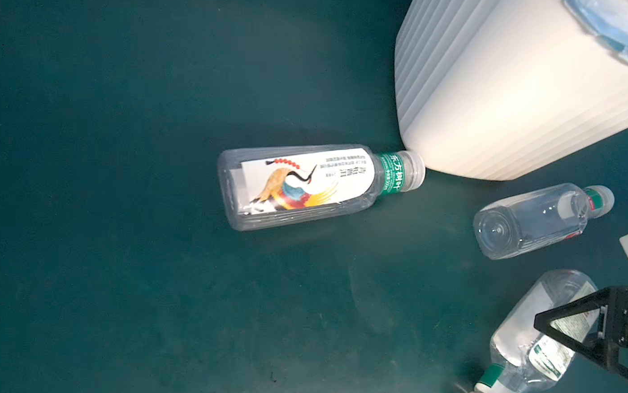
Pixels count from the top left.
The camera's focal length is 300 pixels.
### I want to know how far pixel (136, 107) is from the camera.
Around 31.9 centimetres

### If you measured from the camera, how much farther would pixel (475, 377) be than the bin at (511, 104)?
Around 5.7 centimetres

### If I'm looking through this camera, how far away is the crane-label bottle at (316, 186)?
Around 26.5 centimetres

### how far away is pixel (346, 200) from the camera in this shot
Around 27.6 centimetres

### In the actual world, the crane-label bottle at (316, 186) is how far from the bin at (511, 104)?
Around 17.2 centimetres

